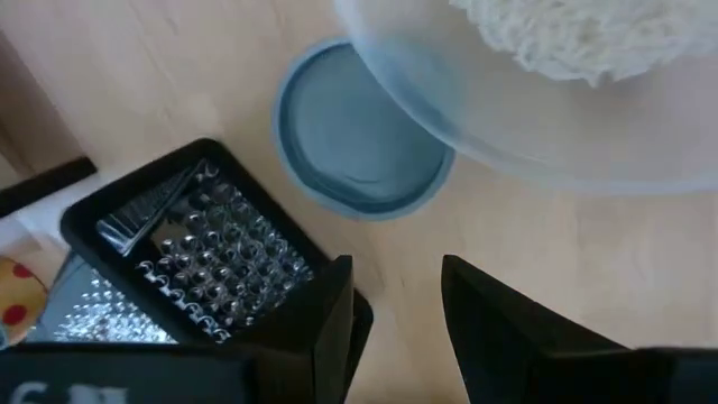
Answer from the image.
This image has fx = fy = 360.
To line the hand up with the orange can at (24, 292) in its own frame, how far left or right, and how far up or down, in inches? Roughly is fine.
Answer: It's 10 in to the left and 4 in down in the gripper's frame.
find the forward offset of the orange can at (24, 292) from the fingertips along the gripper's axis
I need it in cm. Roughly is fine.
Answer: Around 13 cm forward.
